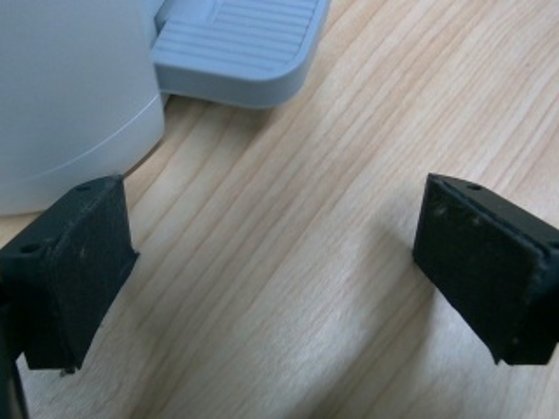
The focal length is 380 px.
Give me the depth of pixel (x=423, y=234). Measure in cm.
9.2 cm.
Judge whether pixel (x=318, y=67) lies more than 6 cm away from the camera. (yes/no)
yes
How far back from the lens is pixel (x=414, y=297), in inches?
Estimated at 4.0 in.
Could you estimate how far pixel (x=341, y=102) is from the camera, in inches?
Somewhere near 5.0 in.
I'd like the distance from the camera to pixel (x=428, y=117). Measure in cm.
It's 12.6 cm away.
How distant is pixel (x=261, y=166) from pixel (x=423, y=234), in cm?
Approximately 4.8 cm.
